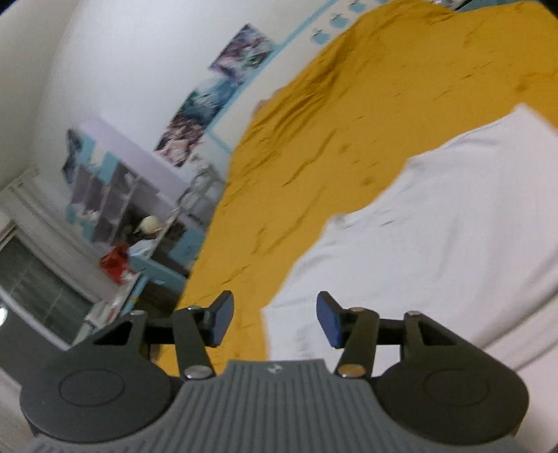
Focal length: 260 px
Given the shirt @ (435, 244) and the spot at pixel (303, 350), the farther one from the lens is the spot at pixel (303, 350).
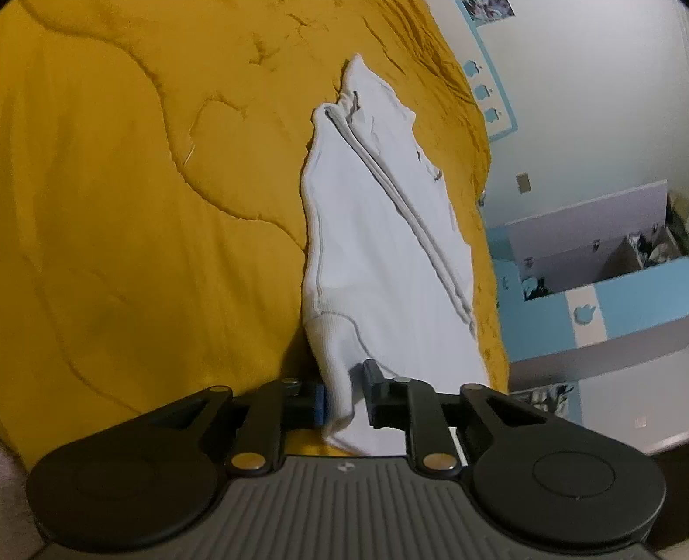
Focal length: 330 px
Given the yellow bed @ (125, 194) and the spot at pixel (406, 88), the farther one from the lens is the spot at pixel (406, 88).
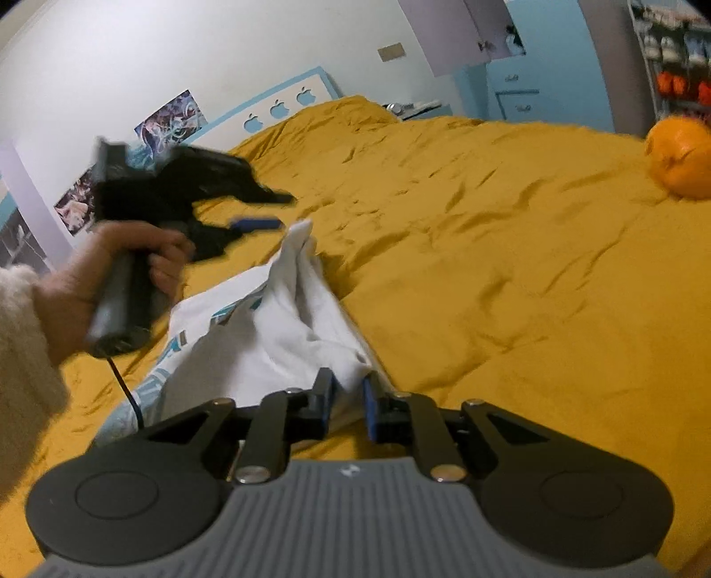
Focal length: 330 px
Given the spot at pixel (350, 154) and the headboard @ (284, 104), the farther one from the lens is the headboard @ (284, 104).
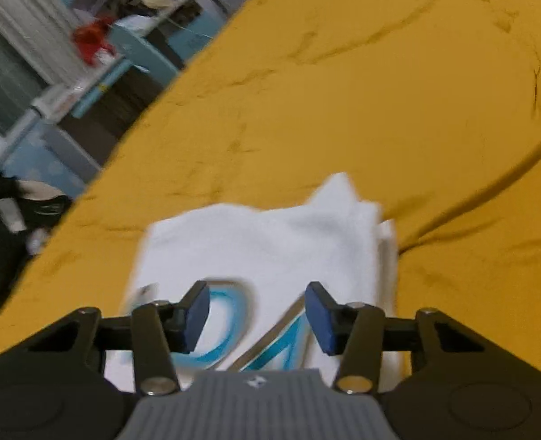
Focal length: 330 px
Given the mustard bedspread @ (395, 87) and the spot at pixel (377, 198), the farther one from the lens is the mustard bedspread @ (395, 87).
